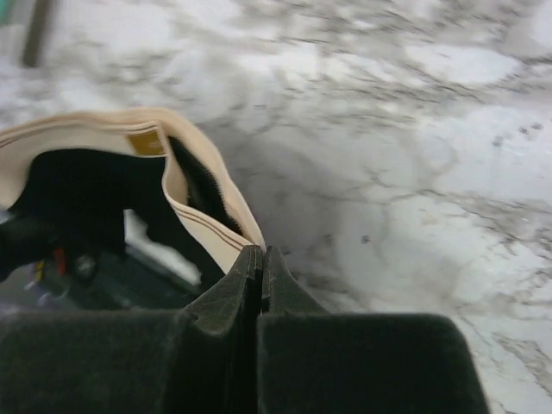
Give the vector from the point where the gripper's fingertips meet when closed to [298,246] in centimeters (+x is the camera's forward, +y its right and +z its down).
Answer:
(17.4, 2.5, 1.6)

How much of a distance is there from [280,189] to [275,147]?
0.130 ft

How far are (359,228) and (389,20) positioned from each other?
0.166 metres

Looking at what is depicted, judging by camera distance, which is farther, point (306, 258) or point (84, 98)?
point (84, 98)

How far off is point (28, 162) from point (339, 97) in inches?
9.30

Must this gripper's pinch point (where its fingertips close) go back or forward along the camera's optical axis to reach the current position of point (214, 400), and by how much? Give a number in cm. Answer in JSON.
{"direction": "back", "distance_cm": 9.2}

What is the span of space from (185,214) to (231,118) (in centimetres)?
17.7

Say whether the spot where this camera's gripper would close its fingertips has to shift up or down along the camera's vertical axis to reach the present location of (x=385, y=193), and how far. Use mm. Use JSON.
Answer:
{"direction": "up", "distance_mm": 33}

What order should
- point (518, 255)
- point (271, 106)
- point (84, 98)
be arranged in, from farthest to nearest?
point (84, 98), point (271, 106), point (518, 255)

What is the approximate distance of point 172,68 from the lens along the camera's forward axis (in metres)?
0.347

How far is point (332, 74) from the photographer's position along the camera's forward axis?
28.0 cm

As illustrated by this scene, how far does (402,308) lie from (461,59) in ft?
0.660

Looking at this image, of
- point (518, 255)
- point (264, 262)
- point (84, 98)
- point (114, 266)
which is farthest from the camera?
point (114, 266)

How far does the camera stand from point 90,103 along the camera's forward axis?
1.343ft

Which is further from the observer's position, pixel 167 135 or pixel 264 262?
pixel 167 135

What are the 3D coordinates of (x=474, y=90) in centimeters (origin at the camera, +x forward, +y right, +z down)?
(23.9, 14.0, -8.5)

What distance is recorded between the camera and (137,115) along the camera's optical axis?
21.3 cm

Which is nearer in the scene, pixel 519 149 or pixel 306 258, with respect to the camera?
pixel 519 149

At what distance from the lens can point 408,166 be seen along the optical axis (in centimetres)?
26.8

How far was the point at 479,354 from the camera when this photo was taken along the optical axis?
0.888ft

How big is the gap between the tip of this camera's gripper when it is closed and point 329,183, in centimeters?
16.3

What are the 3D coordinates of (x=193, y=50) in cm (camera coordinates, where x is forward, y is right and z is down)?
(33.3, -8.4, -15.8)

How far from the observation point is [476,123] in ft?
0.795

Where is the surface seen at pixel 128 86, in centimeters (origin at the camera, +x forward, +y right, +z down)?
(37.8, -17.0, -13.8)

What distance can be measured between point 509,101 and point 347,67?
0.392 ft

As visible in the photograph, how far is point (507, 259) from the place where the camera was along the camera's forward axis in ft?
0.819

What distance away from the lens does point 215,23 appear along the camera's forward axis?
0.317 meters
